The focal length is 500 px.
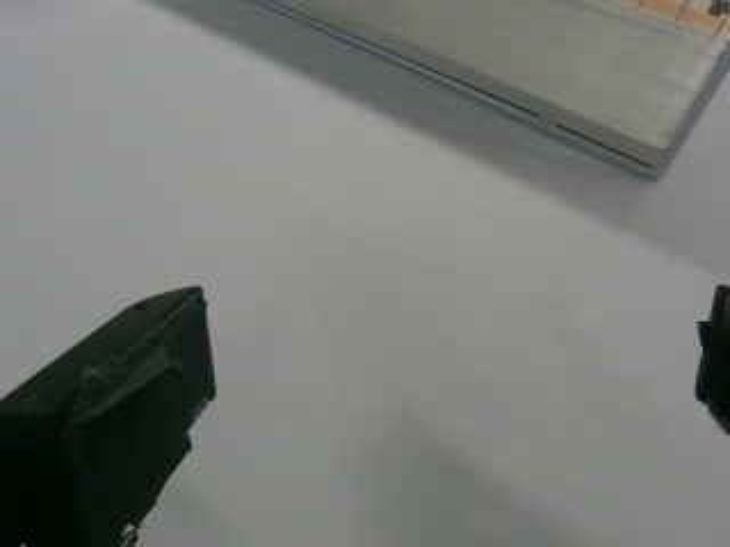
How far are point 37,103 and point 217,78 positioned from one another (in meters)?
0.08

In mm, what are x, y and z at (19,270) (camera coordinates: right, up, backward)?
(-116, 1, -177)

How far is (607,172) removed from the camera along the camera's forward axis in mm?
225

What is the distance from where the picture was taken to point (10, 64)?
25.5cm

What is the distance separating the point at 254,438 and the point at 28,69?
0.23 meters

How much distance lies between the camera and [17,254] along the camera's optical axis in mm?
181

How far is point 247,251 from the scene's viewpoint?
0.19 meters

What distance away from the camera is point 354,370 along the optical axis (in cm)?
15.7

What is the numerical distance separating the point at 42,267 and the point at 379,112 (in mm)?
157

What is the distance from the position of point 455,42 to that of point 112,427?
0.26m

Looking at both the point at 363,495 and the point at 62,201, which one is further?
the point at 62,201

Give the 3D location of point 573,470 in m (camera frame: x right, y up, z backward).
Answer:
(0.061, -0.057, -0.138)

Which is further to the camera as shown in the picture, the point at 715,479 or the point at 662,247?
the point at 662,247

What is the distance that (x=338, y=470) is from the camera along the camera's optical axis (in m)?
0.14

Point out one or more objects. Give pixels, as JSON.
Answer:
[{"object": "wire basket", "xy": [566, 69]}]

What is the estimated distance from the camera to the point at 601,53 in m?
0.27

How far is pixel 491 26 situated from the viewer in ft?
0.94

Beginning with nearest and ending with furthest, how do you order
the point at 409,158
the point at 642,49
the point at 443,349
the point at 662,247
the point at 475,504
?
the point at 475,504 → the point at 443,349 → the point at 662,247 → the point at 409,158 → the point at 642,49
